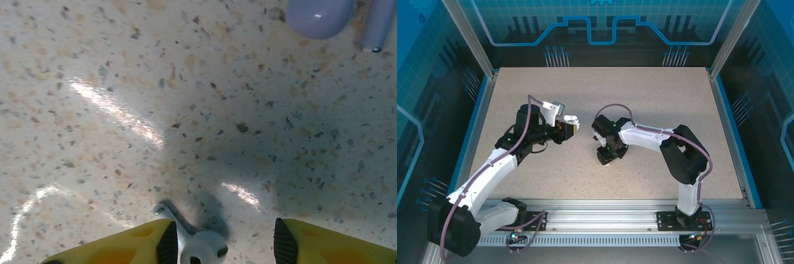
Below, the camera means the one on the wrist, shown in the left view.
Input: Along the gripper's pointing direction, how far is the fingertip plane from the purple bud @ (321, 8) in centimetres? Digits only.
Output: 0.6
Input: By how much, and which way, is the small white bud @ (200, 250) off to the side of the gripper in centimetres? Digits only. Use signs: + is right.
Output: -0.9
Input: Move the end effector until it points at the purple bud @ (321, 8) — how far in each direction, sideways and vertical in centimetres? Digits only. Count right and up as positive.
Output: 2.3, 7.0
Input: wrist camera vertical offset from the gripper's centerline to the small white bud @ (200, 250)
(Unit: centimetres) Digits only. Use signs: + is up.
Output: -1.0
